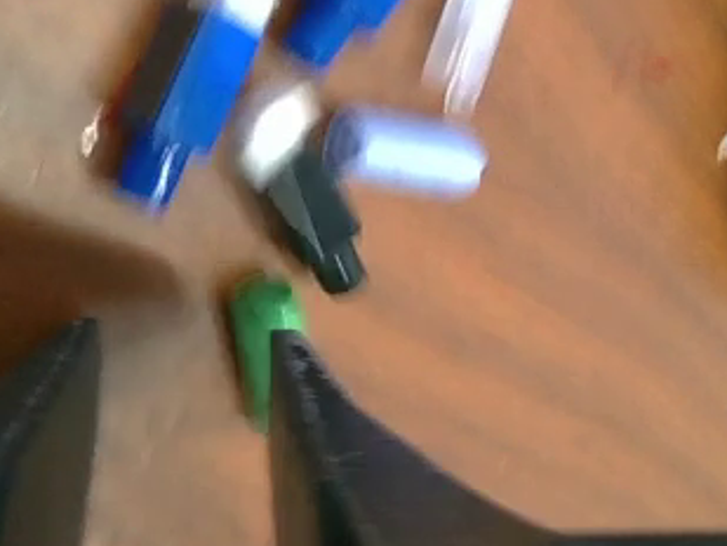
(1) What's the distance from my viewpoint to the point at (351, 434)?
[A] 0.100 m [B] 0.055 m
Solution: [A]
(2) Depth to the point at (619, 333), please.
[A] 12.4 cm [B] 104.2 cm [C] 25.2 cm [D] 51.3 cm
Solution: [C]
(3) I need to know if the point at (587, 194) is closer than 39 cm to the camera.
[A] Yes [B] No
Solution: [A]
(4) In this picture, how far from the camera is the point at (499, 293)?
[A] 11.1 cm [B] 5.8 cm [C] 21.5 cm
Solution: [C]
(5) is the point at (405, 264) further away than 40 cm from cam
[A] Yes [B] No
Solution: [B]
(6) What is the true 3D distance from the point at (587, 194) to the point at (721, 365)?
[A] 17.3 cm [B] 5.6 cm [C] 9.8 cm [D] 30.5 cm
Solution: [C]
